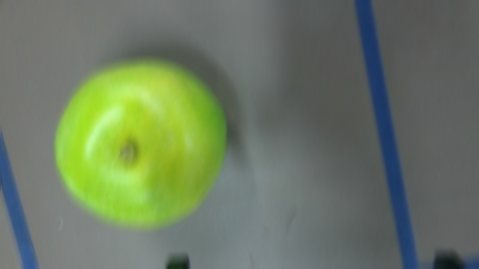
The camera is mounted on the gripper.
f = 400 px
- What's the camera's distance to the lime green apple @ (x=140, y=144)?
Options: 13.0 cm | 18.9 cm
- 18.9 cm
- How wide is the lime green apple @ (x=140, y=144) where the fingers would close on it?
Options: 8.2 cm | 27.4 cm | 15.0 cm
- 8.2 cm
